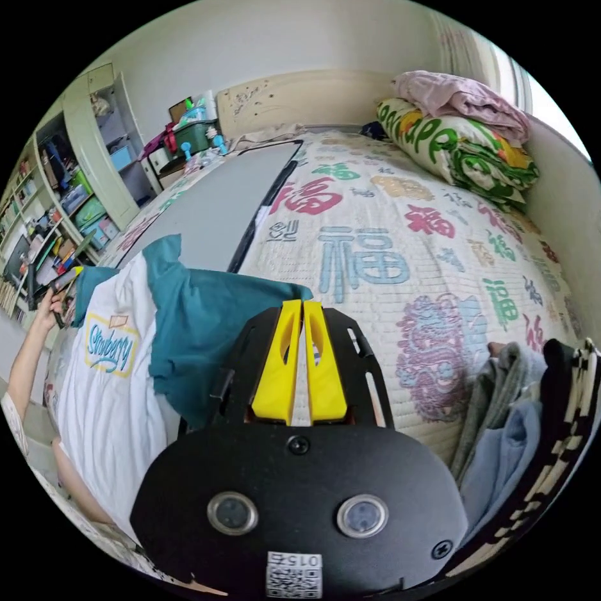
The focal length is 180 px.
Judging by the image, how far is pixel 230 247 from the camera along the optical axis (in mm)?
475

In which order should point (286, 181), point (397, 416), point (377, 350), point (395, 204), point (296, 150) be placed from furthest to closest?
point (296, 150), point (286, 181), point (395, 204), point (377, 350), point (397, 416)

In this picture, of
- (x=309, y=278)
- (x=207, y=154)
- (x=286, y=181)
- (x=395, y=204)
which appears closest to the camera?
(x=309, y=278)

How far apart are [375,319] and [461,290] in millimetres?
254

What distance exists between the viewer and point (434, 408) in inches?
8.92

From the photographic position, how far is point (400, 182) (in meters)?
0.671

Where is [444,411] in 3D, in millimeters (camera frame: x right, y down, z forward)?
(254, 190, 219)

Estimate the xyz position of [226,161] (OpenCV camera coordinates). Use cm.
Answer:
(-63.6, -121.0, 122.9)

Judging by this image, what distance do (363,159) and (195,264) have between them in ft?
3.639

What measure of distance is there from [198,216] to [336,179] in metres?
0.614

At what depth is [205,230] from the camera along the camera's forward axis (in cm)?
55.4

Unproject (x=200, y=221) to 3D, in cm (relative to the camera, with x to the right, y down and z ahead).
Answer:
(-38.5, -30.9, 60.2)

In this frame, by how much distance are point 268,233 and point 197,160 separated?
2.124m

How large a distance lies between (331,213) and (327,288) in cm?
30.4

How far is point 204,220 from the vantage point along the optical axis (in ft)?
1.964

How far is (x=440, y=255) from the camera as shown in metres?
0.404

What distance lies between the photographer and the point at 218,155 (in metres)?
1.570

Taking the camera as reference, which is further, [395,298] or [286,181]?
[286,181]

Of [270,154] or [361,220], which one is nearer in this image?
[361,220]

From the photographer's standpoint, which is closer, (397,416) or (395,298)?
(397,416)

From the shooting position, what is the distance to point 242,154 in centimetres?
131.5

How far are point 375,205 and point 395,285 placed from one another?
14.01 inches

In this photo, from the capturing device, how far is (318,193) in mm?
629
